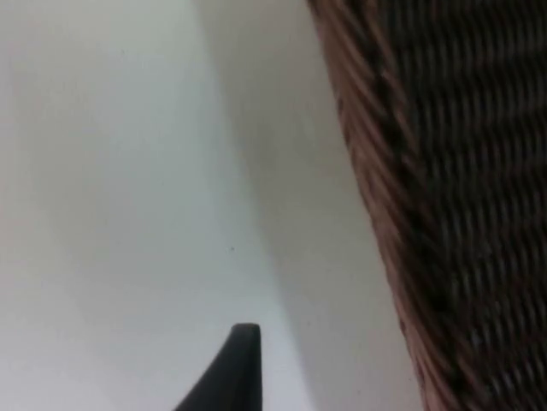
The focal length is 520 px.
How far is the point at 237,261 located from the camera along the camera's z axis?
0.203m

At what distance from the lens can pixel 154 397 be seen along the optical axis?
194 mm

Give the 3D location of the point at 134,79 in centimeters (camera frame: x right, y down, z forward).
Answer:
(-5.3, -5.0, 19.6)

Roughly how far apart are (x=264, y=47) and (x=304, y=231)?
0.246ft

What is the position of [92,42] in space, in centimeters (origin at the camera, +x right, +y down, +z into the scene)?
(-6.7, -6.3, 19.3)

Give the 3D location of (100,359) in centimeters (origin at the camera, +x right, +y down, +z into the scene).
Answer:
(-6.3, 5.2, 18.9)

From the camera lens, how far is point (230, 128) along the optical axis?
0.671ft

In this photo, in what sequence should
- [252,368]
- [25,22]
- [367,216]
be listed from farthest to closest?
[367,216]
[25,22]
[252,368]

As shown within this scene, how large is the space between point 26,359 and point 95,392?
0.026 m

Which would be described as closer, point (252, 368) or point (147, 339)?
point (252, 368)

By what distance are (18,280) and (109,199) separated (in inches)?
1.62

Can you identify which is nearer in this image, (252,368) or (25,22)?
(252,368)

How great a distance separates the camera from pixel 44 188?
0.187 meters

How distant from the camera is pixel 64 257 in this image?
18.7 centimetres

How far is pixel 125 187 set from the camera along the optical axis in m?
0.194

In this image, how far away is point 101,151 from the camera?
0.630 ft

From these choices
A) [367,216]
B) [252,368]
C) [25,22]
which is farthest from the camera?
[367,216]

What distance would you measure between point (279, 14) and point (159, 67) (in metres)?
0.053

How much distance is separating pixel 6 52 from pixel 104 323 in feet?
0.332

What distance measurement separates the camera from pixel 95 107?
0.192 meters

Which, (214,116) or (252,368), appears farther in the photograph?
(214,116)

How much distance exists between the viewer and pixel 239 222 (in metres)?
0.204

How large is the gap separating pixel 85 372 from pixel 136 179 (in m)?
0.071
